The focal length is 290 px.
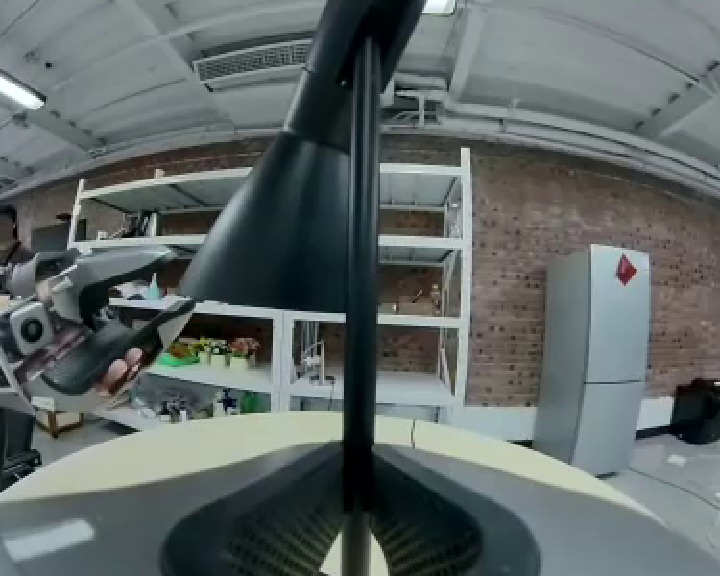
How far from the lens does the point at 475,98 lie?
2103mm

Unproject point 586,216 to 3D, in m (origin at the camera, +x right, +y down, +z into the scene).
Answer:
(1.872, -0.618, 2.029)

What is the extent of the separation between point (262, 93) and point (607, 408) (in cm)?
304.6

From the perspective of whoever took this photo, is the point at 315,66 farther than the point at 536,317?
No

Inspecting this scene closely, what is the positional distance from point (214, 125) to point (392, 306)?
230.2 centimetres

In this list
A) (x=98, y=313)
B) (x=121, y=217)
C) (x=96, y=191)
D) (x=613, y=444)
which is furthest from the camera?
(x=121, y=217)

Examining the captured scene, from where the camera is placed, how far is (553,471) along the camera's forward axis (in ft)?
1.49

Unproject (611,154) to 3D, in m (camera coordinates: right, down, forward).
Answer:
(2.120, -1.159, 1.896)

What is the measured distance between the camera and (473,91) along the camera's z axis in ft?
6.68

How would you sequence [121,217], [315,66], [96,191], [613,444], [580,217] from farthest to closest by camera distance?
[121,217]
[580,217]
[96,191]
[613,444]
[315,66]

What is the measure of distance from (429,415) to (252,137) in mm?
2671

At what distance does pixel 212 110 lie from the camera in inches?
93.45

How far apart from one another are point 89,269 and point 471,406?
230.2 centimetres

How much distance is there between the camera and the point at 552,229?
2049 mm

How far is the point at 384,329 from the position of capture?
2114 mm

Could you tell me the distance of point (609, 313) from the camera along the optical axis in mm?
1388

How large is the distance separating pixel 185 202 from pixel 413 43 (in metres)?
2.06

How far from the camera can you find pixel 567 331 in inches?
64.31

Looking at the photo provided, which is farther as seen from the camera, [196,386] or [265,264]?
[196,386]

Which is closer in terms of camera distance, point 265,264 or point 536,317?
point 265,264

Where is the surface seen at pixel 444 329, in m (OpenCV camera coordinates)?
(0.604, 0.292, 2.008)

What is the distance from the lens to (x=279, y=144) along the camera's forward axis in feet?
0.49

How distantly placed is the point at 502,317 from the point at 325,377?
136.6 centimetres
